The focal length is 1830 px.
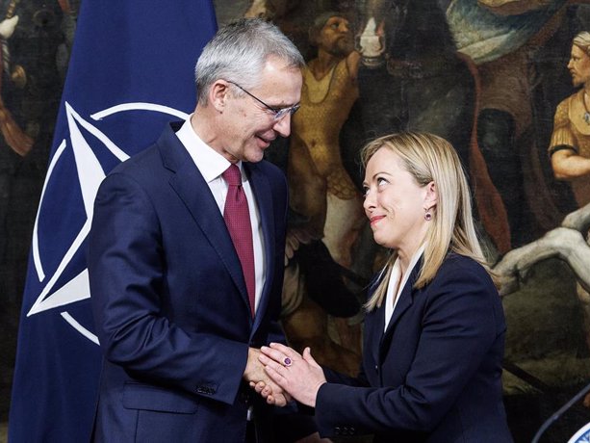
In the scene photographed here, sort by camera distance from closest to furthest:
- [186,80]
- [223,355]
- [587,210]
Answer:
[223,355] → [186,80] → [587,210]

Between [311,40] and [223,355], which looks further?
[311,40]

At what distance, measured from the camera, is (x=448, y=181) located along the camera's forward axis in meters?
5.60

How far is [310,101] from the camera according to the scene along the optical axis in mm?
9312

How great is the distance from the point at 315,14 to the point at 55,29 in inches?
52.9

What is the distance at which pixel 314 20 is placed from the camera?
30.4 feet

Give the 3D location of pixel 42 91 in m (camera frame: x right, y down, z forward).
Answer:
(-1.30, -0.67, 9.44)

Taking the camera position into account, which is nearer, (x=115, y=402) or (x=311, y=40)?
(x=115, y=402)

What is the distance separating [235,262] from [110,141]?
6.41 feet

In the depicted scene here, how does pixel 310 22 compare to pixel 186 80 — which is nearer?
pixel 186 80

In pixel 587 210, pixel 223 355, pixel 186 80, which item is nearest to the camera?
pixel 223 355

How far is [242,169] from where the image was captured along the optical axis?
21.0 ft

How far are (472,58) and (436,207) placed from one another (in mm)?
3532

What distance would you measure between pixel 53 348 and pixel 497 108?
2652mm

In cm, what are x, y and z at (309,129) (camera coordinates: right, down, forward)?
(7, -47, 935)

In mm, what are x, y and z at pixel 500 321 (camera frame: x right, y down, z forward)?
(606, 294, 5408)

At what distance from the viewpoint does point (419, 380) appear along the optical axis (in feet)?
17.1

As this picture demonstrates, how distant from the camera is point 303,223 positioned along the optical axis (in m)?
9.41

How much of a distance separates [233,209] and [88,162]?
1655 millimetres

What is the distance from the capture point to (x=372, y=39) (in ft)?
30.2

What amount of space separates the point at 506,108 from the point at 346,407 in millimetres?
3773

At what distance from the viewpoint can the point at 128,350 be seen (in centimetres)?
544

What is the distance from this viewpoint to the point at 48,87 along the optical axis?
943 centimetres
